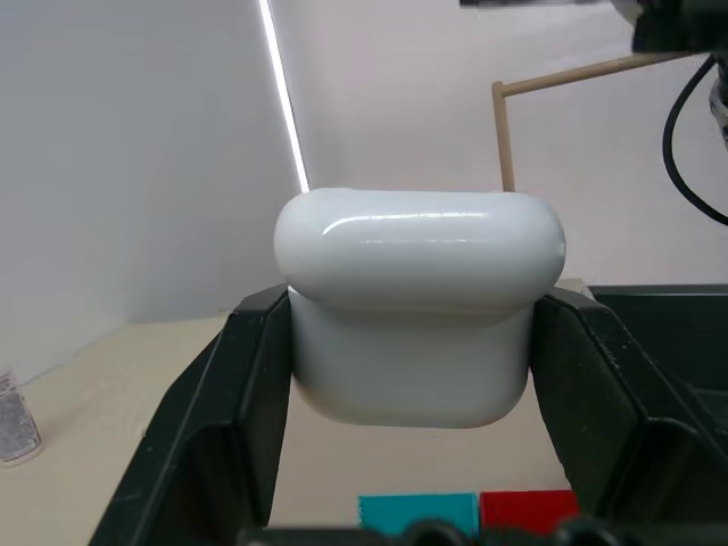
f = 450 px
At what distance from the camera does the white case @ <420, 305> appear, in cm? 7.8
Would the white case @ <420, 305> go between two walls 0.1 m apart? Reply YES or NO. YES
